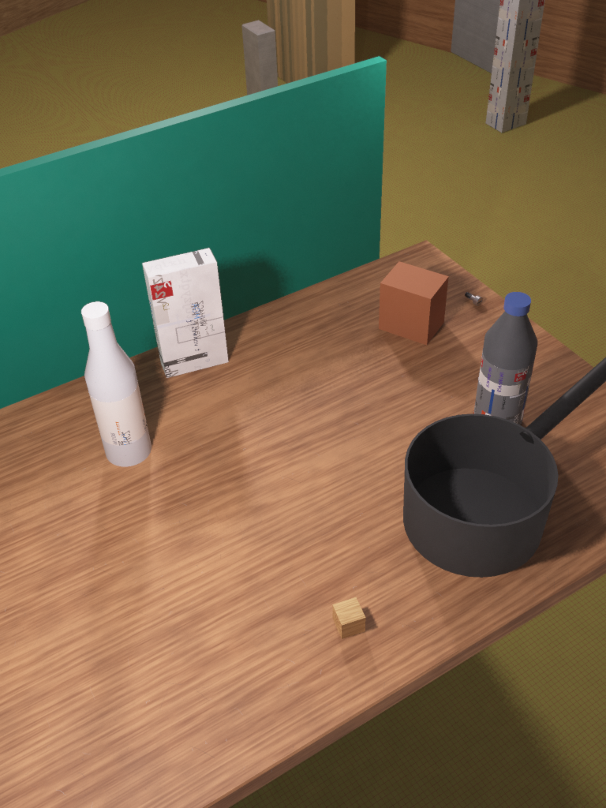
Please report the distance between the lens and the pot located at column 484, row 486.
1: 110.3 cm
2: 75.5 cm
3: 161.1 cm
4: 235.3 cm
1: 110.3 cm

Estimate depth: the bottle located at column 507, row 362.
1: 107.2 cm
2: 191.1 cm
1: 107.2 cm

how far away is the box located at column 186, row 312 from the camera in this shot
1: 539.9 cm
2: 120.4 cm
3: 255.0 cm
4: 56.9 cm
2: 120.4 cm

Tell me the distance from the viewpoint to pixel column 473, row 418.
1: 106.7 cm
2: 186.8 cm
3: 60.9 cm
4: 327.0 cm
1: 106.7 cm

From where this photo was taken, how far away is pixel column 315, row 102?
1: 65.0 cm
2: 139.4 cm
3: 298.7 cm
2: 139.4 cm

